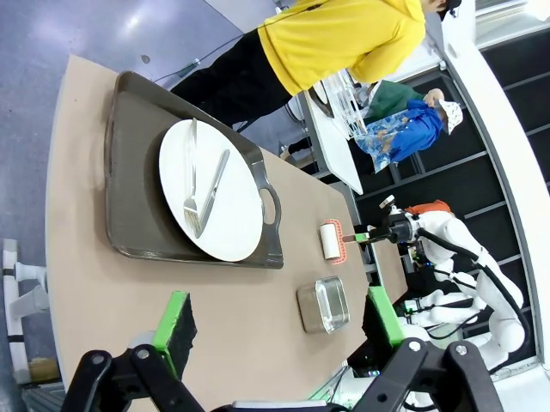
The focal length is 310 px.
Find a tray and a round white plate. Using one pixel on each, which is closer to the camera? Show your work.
Tray: pixel (143, 231), depth ~ 38.5 cm
Round white plate: pixel (229, 238), depth ~ 51.9 cm
Depths: 38.5 < 51.9
Closer: tray
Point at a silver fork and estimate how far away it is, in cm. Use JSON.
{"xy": [190, 205], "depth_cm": 46.2}
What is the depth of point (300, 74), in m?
1.021
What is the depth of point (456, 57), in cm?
362.6
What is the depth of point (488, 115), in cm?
342.1
